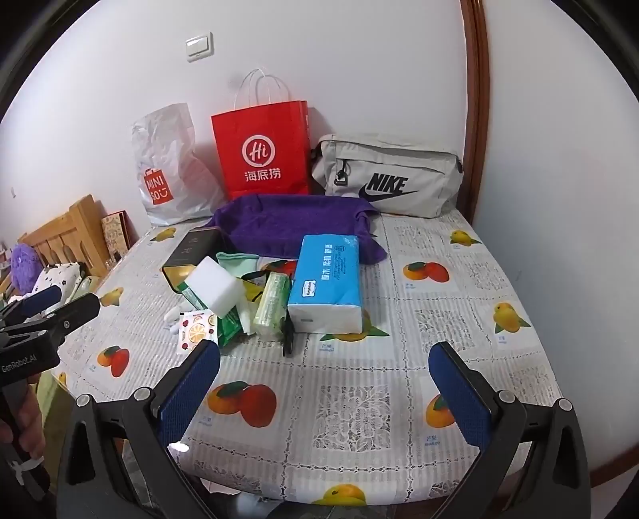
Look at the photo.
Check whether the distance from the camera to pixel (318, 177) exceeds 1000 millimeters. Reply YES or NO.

NO

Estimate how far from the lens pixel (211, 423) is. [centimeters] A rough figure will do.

22 centimeters

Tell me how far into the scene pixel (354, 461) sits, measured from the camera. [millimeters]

184 millimeters

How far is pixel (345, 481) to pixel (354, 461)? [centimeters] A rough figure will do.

2 centimeters

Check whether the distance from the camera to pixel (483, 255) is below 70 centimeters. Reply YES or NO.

YES

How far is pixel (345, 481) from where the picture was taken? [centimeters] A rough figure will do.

17 centimeters

